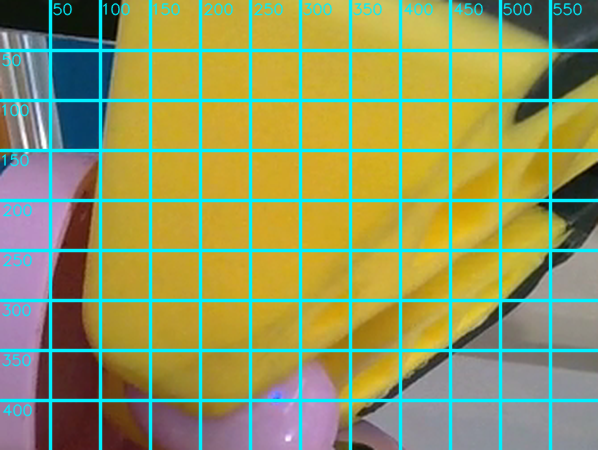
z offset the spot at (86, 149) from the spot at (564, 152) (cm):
73.1
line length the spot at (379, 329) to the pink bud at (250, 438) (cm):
2.2
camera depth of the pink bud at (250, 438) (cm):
5.5
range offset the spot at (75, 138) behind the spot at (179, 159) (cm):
74.4
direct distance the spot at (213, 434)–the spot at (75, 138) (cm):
79.0
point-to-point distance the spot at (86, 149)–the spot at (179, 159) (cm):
78.2
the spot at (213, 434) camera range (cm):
5.6
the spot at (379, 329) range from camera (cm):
7.3
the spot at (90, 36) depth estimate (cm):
13.8
